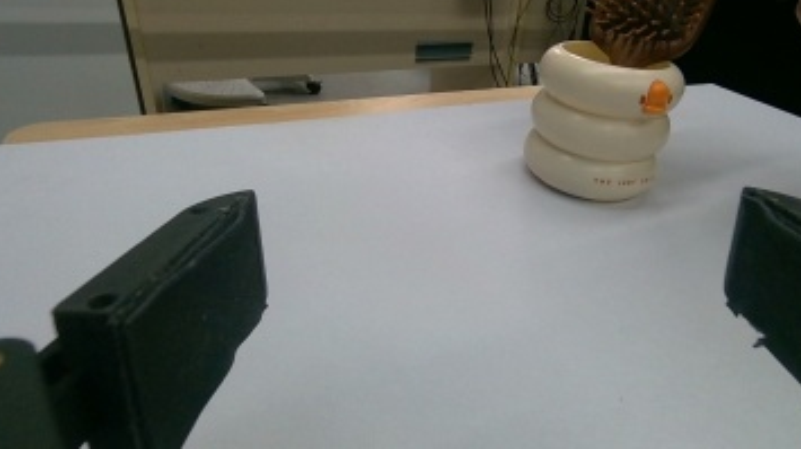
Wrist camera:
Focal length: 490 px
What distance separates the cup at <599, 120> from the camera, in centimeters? 33.2 centimeters
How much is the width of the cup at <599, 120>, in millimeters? 99 millimeters
